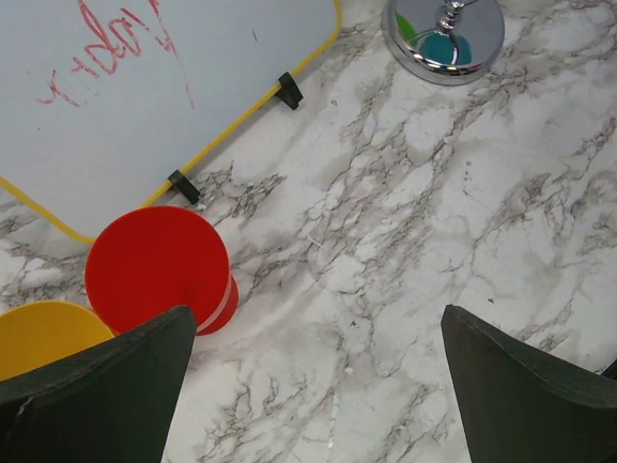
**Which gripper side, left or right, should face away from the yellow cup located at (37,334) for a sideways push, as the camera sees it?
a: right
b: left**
a: right

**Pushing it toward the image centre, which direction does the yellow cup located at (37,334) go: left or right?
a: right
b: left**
a: right

